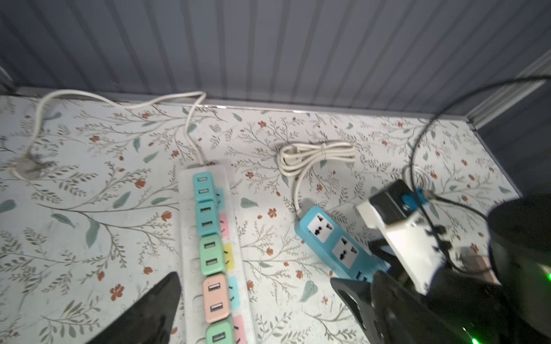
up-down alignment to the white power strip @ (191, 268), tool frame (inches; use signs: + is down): 5.3
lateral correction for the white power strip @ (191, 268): left
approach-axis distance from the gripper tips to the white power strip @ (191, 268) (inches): 4.5
